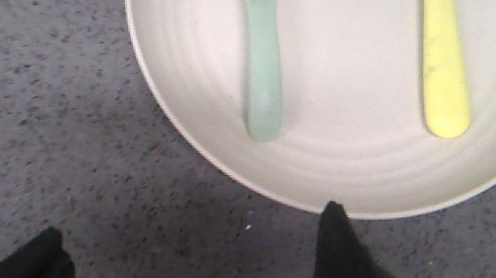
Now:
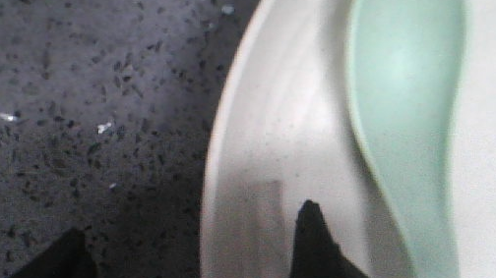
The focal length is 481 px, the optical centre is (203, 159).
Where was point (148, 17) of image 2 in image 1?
out of view
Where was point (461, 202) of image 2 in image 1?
[300, 3]
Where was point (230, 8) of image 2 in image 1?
out of view
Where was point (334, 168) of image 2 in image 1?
out of view
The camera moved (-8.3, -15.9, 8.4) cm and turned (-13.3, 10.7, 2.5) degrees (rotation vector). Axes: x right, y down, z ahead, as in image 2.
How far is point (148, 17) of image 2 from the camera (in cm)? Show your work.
Same point in image 1: out of view, so can't triangulate
Depth ≈ 13.6 cm
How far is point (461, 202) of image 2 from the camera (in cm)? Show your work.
Same point in image 1: (300, 3)
Lens distortion: small
Corrected for the turn = (300, 3) rotated by (13.3, -10.7, -2.5) degrees = (204, -131)
Disparity in y = -131 - 202 = -333 px
Pixels from centre = -131 - 159 = -290 px
Depth = (focal length · move down - pixels from centre · move ahead) / disparity = (481 · (-15.9) - (-290) · 8.4) / (-333) = (-7647.9 - (-2436)) / (-333) = -5211.9 / (-333) = 15.7 cm
